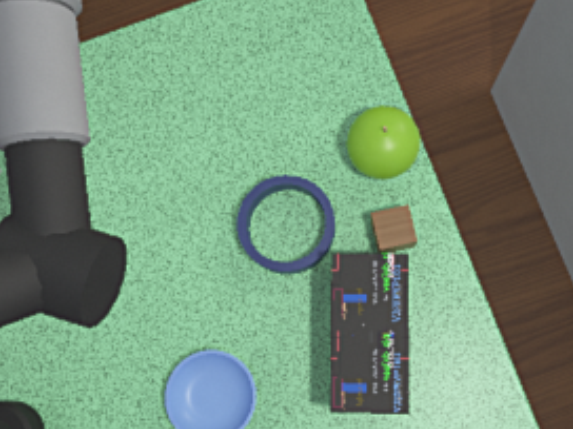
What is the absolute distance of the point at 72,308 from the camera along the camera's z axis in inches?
14.39

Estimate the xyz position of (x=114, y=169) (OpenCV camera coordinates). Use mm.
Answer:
(-172, -45, 697)

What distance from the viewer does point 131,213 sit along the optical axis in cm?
68.5

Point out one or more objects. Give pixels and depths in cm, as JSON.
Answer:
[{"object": "cube", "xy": [392, 230], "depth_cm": 61.9}, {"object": "box", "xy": [369, 335], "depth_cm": 56.4}]

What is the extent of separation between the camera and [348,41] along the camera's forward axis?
70.2 centimetres

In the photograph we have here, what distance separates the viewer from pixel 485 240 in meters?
1.31

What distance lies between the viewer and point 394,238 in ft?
2.02

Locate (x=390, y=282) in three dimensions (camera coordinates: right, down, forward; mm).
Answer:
(90, 59, 571)

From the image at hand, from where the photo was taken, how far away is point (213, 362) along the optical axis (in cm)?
63.6

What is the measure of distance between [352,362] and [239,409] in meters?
0.13

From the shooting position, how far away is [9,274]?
35.8 centimetres

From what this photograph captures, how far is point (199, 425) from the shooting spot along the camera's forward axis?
62.5 centimetres
